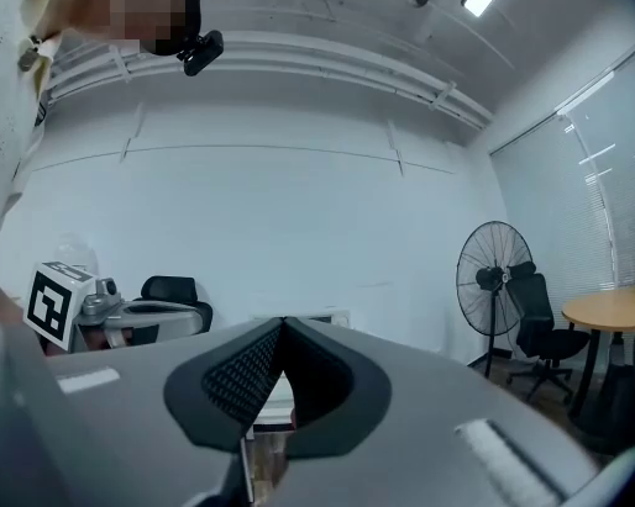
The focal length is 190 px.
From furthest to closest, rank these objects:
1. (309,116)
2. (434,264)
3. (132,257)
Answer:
(434,264) > (309,116) > (132,257)

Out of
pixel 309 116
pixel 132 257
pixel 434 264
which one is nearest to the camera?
pixel 132 257

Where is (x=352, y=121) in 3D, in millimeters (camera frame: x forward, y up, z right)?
(1602, 1305, 394)

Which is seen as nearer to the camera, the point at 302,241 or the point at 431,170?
the point at 302,241

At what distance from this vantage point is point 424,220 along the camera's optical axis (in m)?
1.675

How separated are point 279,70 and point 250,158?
80.3 cm

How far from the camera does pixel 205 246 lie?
112.2 centimetres

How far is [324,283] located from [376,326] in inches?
21.36

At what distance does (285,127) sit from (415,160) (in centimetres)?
138.3

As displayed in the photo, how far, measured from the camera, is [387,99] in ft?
5.968

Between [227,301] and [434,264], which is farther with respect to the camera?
[434,264]

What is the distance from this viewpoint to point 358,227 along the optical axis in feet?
4.784

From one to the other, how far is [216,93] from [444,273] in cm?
280.4

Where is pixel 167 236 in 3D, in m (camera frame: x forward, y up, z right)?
(1.044, 0.093, -1.034)

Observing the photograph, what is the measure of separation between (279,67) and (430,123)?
80.30 inches

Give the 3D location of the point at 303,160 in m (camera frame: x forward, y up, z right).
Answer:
(1.392, 0.748, -0.102)

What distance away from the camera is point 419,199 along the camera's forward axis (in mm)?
1691

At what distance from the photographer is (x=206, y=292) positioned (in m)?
1.098

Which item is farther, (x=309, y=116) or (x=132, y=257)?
(x=309, y=116)

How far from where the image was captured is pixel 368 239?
4.828 feet

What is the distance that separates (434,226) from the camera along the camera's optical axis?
170.5 centimetres

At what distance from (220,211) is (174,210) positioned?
1.145 feet

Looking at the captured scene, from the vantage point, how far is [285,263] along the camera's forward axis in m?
1.268
